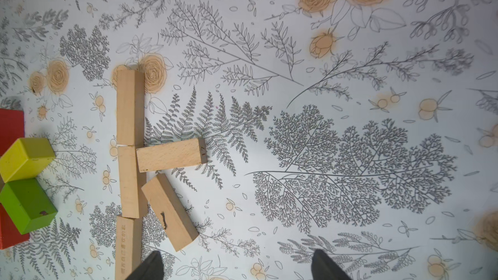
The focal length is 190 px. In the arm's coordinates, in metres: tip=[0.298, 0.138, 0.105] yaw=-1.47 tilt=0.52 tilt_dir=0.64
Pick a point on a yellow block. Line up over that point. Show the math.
Yellow block: at (29, 155)
Spot straight below the gripper: (262, 205)
Gap right in the picture ≈ -0.287 m
Gap up in the picture ≈ 0.042 m
Picture right, in the arm's axes = (cos(yaw), sin(yaw)) = (cos(-1.47), sin(-1.47)) = (0.101, -0.995)
Picture up, in the arm's axes = (-sin(yaw), cos(yaw)) = (0.995, 0.101)
Move = gap right · picture right + gap up · picture up = -0.287 · (0.101, -0.995) + 0.042 · (0.995, 0.101) = (0.013, 0.290) m
New position = tip + move = (0.298, 0.138) + (0.013, 0.290) = (0.311, 0.428) m
Length of the move = √(0.013² + 0.290²) = 0.290 m
Already lined up (within 0.02 m)? 0.290 ≥ 0.02, so no
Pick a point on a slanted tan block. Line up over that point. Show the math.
Slanted tan block: at (132, 178)
Spot straight below the gripper: (262, 205)
Gap right in the picture ≈ -0.144 m
Gap up in the picture ≈ 0.020 m
Picture right, in the arm's axes = (cos(yaw), sin(yaw)) = (cos(-1.47), sin(-1.47)) = (0.101, -0.995)
Picture up, in the arm's axes = (-sin(yaw), cos(yaw)) = (0.995, 0.101)
Move = gap right · picture right + gap up · picture up = -0.144 · (0.101, -0.995) + 0.020 · (0.995, 0.101) = (0.005, 0.145) m
New position = tip + move = (0.298, 0.138) + (0.005, 0.145) = (0.303, 0.283) m
Length of the move = √(0.005² + 0.145²) = 0.145 m
Already lined up (within 0.02 m)? 0.145 ≥ 0.02, so no
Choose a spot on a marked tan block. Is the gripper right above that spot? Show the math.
Marked tan block: at (169, 210)
Spot straight below the gripper: (262, 205)
Gap right in the picture ≈ -0.097 m
Gap up in the picture ≈ -0.010 m
Picture right, in the arm's axes = (cos(yaw), sin(yaw)) = (cos(-1.47), sin(-1.47)) = (0.101, -0.995)
Picture up, in the arm's axes = (-sin(yaw), cos(yaw)) = (0.995, 0.101)
Move = gap right · picture right + gap up · picture up = -0.097 · (0.101, -0.995) + (-0.010) · (0.995, 0.101) = (-0.020, 0.096) m
New position = tip + move = (0.298, 0.138) + (-0.020, 0.096) = (0.278, 0.234) m
Length of the move = √((-0.020)² + 0.096²) = 0.098 m
Lined up (within 0.02 m)? 0.098 ≥ 0.02, so no
